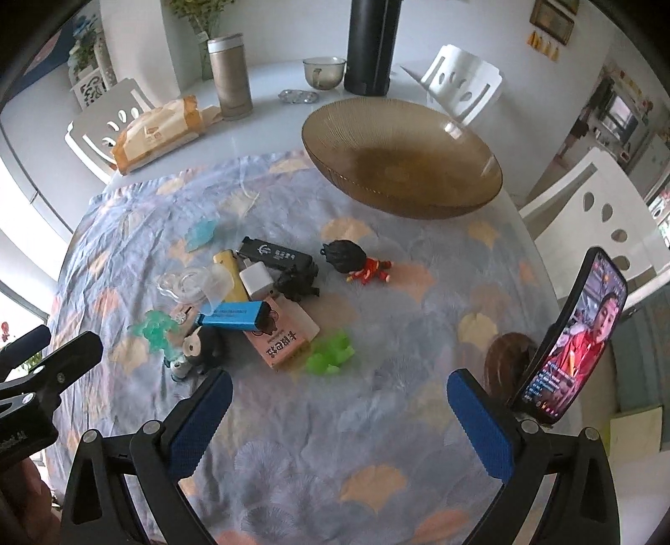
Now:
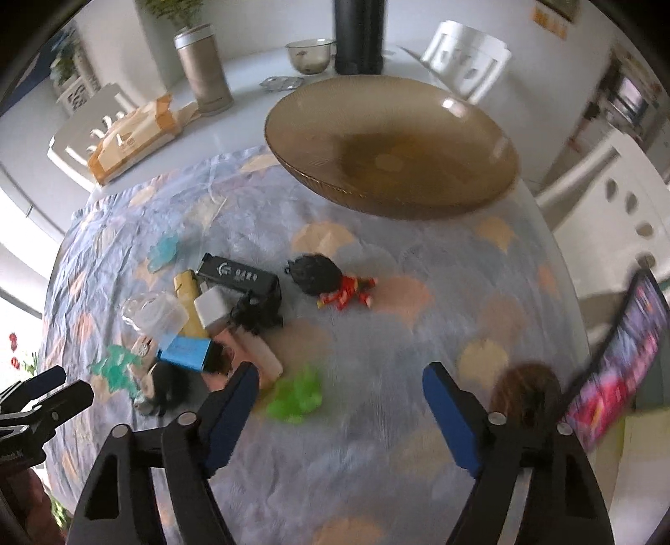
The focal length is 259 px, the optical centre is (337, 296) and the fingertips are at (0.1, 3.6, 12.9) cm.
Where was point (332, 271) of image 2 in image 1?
[359, 254]
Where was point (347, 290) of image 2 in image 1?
[370, 269]
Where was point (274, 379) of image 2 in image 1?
[310, 339]
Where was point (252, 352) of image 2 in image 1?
[292, 316]
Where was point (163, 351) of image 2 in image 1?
[207, 317]
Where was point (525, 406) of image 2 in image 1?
[515, 369]
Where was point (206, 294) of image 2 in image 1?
[251, 267]
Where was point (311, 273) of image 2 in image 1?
[344, 254]
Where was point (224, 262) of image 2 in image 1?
[264, 244]
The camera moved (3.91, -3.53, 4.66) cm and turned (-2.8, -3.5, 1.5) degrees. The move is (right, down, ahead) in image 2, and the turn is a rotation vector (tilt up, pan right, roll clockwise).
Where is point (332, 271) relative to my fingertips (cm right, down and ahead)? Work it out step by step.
Same point in image 1: (359, 254)
Lens distortion: small
With the camera's turn undone = (359, 254) rotated by (2.8, 3.5, -1.5) degrees = (374, 240)
Disparity in x = 374 - 332 = 42 px
Pixels from centre = 374 - 337 = 37 px
Depth = (focal length · move right - pixels from centre · move ahead) / disparity = (259 · 3.91 - 37 · 4.66) / 42 = (1012.69 - 172.42) / 42 = 840.27 / 42 = 20.0 cm
Right of the camera = (x - centre x) · depth / focal length = (332 - 337) · 20.0 / 259 = -0.4 cm
Down from the camera = (y - centre y) · depth / focal length = (271 - 296) · 20.0 / 259 = -1.9 cm
From the fingertips = (right, down, depth) - fingertips = (-0.4, -1.9, 20.0) - (0.1, 3.6, 12.9) = (-0.5, -5.5, 7.1) cm
Is that point where the fingertips would close? no
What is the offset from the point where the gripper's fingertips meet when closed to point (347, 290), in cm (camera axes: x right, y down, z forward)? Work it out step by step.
Same point in image 1: (370, 269)
Lens distortion: small
With the camera's turn undone = (370, 269) rotated by (2.8, 3.5, -1.5) degrees = (386, 255)
Disparity in x = 386 - 347 = 39 px
Pixels from centre = 386 - 337 = 49 px
Depth = (focal length · move right - pixels from centre · move ahead) / disparity = (259 · 3.91 - 49 · 4.66) / 39 = (1012.69 - 228.34) / 39 = 784.35 / 39 = 20.1 cm
Right of the camera = (x - centre x) · depth / focal length = (347 - 337) · 20.1 / 259 = 0.8 cm
Down from the camera = (y - centre y) · depth / focal length = (290 - 296) · 20.1 / 259 = -0.5 cm
From the fingertips = (right, down, depth) - fingertips = (0.8, -0.5, 20.1) - (0.1, 3.6, 12.9) = (0.7, -4.1, 7.2) cm
Is that point where the fingertips would close? no
